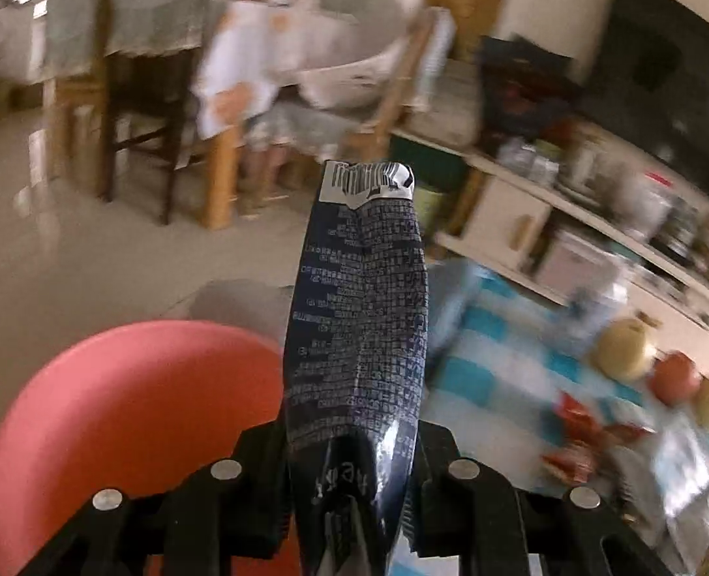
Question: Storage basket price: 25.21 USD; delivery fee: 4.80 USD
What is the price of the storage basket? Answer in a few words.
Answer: 25.21 USD

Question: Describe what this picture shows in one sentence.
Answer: A gripper holds up a dark, shiny wrapper with a barcode in a home, with a pink bin on the left, a checked cloth with fruit on the right, and a table and chairs behind.

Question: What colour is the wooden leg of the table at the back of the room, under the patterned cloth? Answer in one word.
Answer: Orange

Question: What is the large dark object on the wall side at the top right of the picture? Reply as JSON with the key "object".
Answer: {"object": "television"}

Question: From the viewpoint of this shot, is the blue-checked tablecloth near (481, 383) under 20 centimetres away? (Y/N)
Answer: N

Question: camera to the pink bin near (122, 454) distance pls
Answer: 23.4 centimetres

